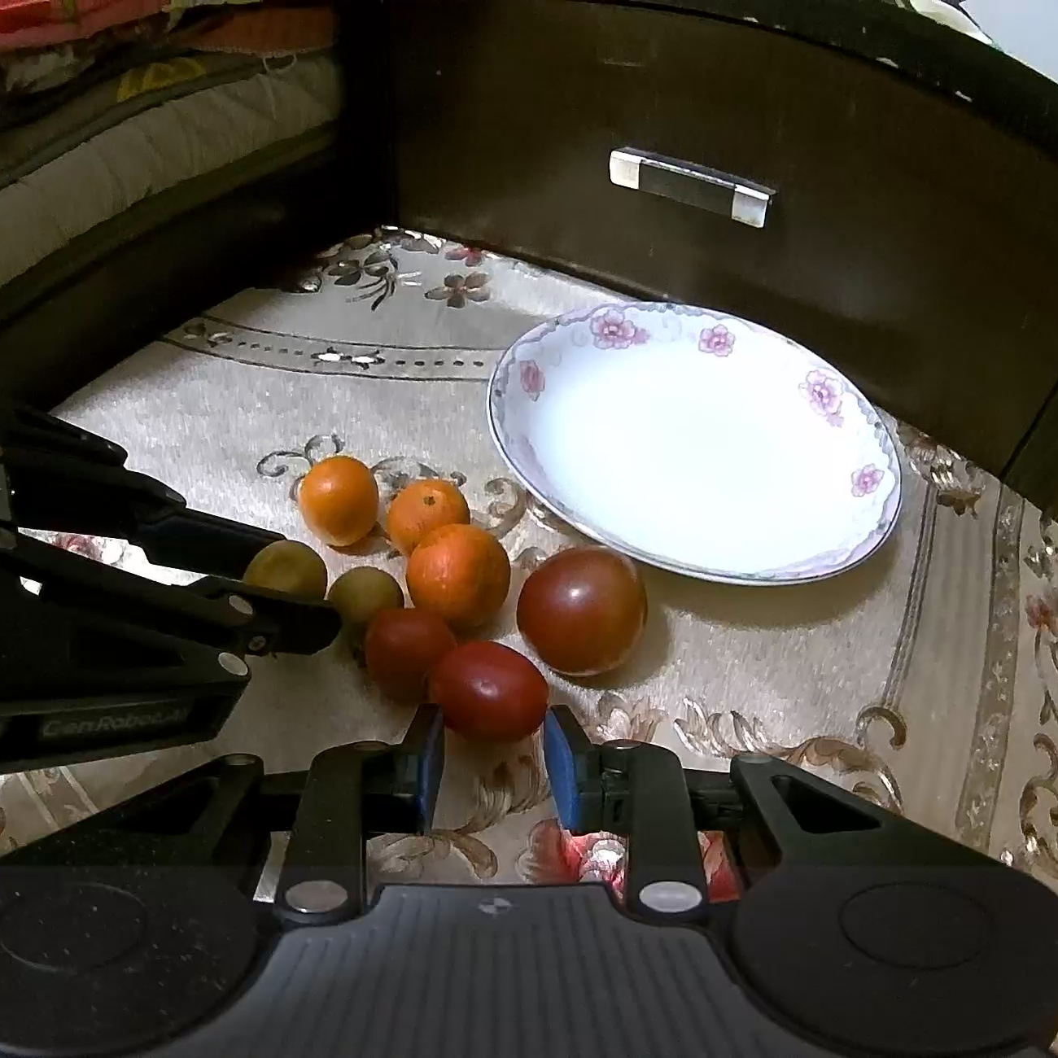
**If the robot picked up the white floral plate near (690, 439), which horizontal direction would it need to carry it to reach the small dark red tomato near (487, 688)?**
Left

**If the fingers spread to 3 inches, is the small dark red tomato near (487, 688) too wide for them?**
No

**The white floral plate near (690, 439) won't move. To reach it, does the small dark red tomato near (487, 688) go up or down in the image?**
Up

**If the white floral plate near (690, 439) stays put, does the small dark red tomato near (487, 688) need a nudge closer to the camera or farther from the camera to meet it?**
Farther

